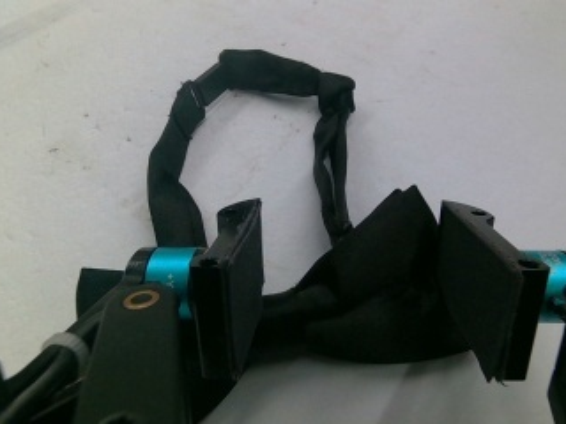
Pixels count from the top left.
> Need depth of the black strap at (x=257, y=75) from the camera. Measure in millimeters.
158 millimeters
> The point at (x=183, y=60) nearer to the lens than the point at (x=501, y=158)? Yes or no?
no
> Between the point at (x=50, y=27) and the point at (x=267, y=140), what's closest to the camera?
the point at (x=267, y=140)
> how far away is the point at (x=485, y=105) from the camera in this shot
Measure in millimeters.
154 millimeters
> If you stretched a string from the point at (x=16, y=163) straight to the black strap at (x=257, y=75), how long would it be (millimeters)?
97 millimeters
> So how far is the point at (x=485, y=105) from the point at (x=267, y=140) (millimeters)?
92 millimeters
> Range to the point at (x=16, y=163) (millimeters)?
151 millimeters
